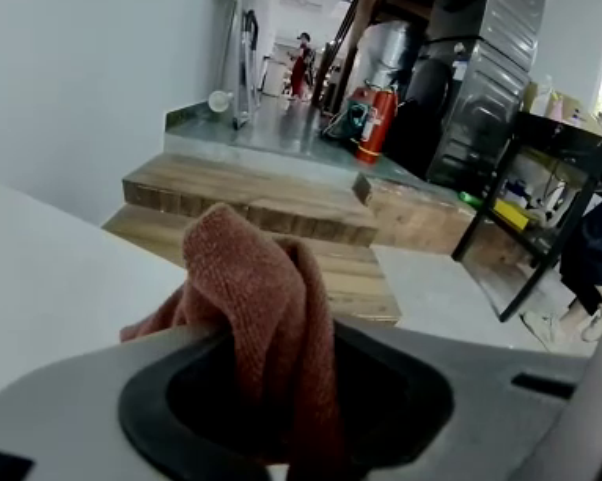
What is the distance between the camera and the rust-red cloth at x=255, y=297? Use centimeters. 8.5 centimetres
Please tell me the depth of the spot at pixel x=175, y=223 as seen from the camera. Use centimeters. 77.5 centimetres
camera to the spot at pixel x=184, y=279 distance pls
Use centimeters. 19.2 centimetres
The spot at pixel x=99, y=18 — depth? Use centimeters. 32.3 centimetres
If I'm looking through this camera, how far away is the spot at pixel x=176, y=354? Use centimeters. 6.9 centimetres
What's the distance to the spot at pixel x=63, y=272 from the camera position? Use centimeters. 13.5 centimetres
Based on this photo, what's the distance between the rust-red cloth at x=255, y=297 and the spot at pixel x=99, y=18? Use centimeters. 80.9 centimetres
How far away from the viewer does the spot at pixel x=179, y=80 sit? Use centimeters. 92.3 centimetres
